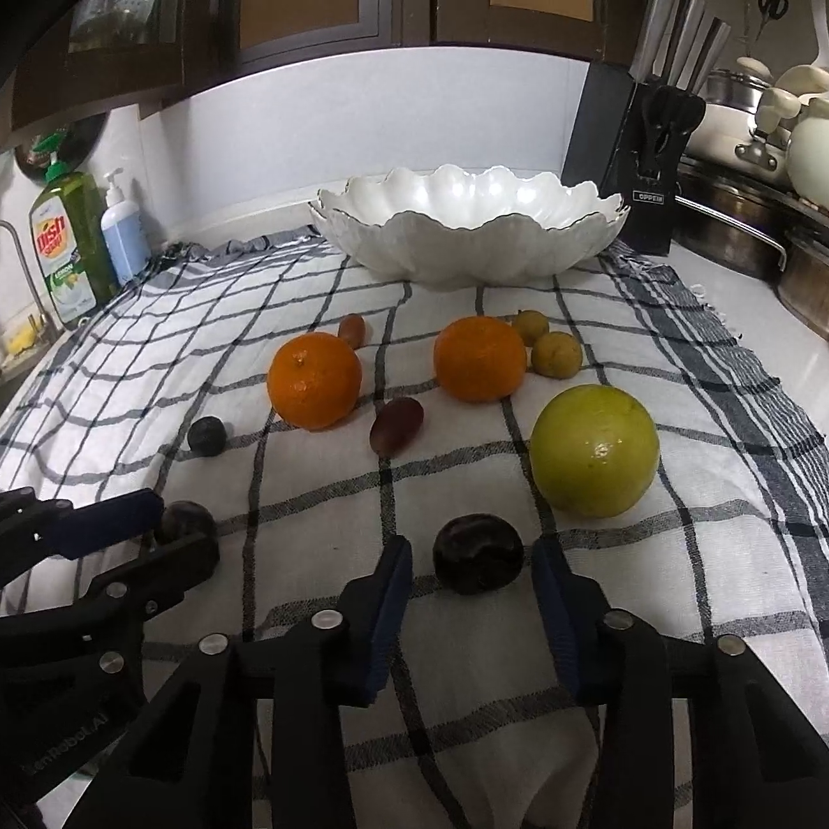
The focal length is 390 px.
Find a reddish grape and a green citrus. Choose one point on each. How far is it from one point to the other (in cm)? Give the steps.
Reddish grape: at (396, 423), depth ≈ 16.9 cm
Green citrus: at (594, 449), depth ≈ 12.3 cm
Offset across the image ≈ 7.3 cm
Depth offset = 16.9 - 12.3 = 4.6 cm
Total distance = √(offset across the image² + depth offset²) = √(7.3² + 4.6²) = 8.6 cm
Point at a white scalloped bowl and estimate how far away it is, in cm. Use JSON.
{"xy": [466, 254], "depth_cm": 23.9}
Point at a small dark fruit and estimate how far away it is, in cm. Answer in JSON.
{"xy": [206, 435], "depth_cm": 16.4}
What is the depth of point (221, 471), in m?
0.161
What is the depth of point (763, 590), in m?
0.118
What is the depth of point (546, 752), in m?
0.086
